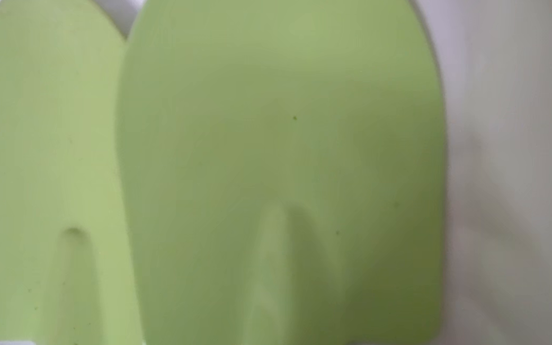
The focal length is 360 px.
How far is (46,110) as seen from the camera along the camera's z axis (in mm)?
94

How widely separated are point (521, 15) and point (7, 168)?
12.8 cm

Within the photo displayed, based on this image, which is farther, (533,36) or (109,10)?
(109,10)

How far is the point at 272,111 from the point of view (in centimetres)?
8.1

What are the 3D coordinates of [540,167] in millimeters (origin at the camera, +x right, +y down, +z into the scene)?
(60, -1, 79)

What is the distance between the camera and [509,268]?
81 millimetres

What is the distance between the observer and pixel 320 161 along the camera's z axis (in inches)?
3.13

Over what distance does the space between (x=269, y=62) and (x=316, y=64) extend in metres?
0.010

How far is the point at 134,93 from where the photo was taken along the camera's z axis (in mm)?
86

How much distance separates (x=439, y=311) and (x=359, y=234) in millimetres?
27

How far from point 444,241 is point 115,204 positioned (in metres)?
0.082

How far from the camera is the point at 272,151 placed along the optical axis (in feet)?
0.267

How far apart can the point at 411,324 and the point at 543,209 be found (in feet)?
0.129

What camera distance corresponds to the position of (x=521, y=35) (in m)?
0.079

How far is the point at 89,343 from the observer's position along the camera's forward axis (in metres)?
0.094

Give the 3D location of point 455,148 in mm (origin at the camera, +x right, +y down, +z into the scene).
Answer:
(42, -5, 83)

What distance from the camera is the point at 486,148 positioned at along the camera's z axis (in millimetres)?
81

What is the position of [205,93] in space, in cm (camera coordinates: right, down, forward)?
(-1.5, -1.6, 8.4)

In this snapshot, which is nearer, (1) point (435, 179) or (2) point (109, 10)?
(1) point (435, 179)

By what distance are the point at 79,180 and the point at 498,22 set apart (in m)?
0.104
